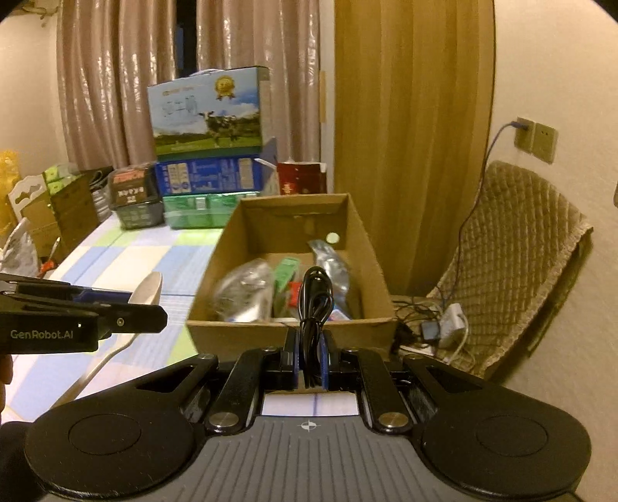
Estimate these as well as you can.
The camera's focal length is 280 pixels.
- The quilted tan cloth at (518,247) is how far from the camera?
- It's about 56.5 centimeters away.
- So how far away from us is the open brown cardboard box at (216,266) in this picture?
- 38.5 centimeters or so.
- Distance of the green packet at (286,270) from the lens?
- 46.4 centimeters from the camera.
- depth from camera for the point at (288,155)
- About 154.4 centimeters from the camera.
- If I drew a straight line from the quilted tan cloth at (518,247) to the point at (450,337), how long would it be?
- They're about 30.2 centimeters apart.
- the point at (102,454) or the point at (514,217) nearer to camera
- That's the point at (102,454).
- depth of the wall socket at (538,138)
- Close to 49.6 centimeters.
